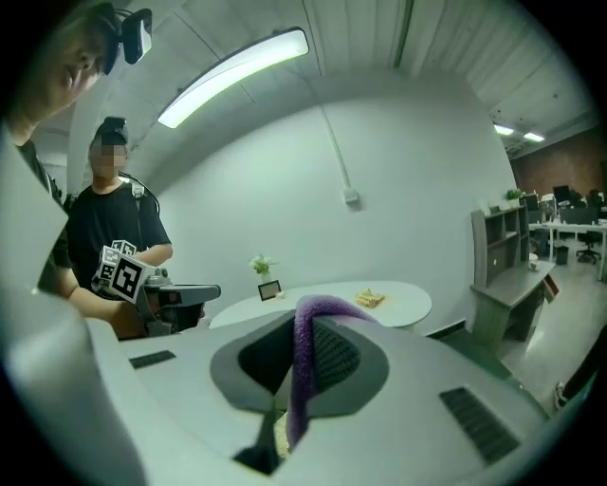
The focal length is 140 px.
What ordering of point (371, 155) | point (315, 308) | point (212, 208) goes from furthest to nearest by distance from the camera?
point (212, 208) > point (371, 155) > point (315, 308)

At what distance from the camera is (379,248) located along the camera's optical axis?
0.97 m

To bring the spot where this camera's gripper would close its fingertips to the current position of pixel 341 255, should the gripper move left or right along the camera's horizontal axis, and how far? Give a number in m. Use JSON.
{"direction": "right", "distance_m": 0.292}

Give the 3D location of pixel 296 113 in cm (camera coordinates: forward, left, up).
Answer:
(100.3, 6.3, 112.9)

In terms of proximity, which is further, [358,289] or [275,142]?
[275,142]

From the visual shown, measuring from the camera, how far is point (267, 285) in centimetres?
99.4

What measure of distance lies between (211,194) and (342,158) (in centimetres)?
128.3

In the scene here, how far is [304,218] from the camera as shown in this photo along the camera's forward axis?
1079mm

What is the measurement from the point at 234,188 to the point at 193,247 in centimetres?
86.1

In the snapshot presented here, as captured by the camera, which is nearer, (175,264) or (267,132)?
(267,132)

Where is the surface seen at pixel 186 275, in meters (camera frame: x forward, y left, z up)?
(1.480, 1.470, -0.418)

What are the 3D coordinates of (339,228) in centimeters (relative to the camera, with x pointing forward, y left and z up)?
(102.8, -26.0, 10.4)

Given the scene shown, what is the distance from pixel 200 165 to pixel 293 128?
43.38 inches

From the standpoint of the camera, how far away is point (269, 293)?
0.98 meters

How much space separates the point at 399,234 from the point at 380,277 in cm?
34.6

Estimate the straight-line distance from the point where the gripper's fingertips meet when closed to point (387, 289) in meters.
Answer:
0.81

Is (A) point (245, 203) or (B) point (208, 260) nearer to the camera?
(A) point (245, 203)

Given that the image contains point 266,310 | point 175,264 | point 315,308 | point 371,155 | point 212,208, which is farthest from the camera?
point 175,264

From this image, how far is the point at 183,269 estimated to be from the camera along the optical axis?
1484 millimetres

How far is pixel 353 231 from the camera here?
100.6cm

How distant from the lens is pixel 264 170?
1.12m

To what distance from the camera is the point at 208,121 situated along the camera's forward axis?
1.14 meters

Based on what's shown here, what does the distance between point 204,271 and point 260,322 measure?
5.581ft

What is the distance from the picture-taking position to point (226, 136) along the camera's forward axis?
1177 millimetres

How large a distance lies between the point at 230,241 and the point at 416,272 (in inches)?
63.02

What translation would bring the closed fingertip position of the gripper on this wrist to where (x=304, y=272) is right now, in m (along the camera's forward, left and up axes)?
(1.007, -0.018, -0.187)

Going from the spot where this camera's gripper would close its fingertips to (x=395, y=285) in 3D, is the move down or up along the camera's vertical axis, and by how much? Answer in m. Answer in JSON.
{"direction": "down", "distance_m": 0.196}
